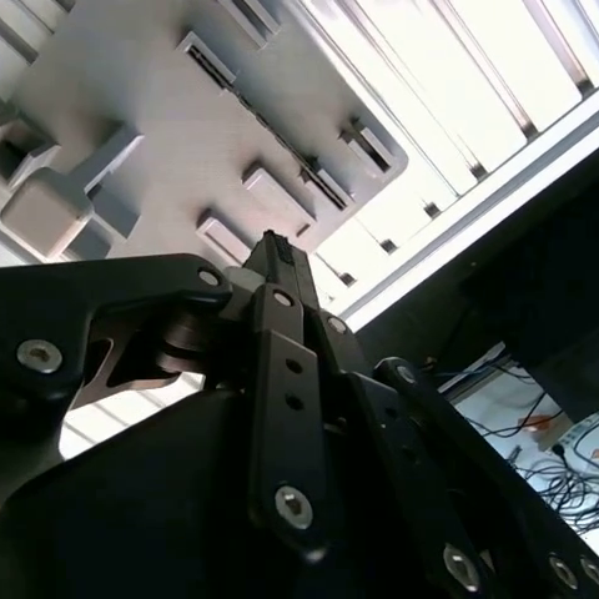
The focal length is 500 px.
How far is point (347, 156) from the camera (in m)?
0.328
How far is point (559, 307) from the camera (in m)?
1.062
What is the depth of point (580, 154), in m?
0.333
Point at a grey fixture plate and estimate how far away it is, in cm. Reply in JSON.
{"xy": [114, 68], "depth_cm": 30.4}
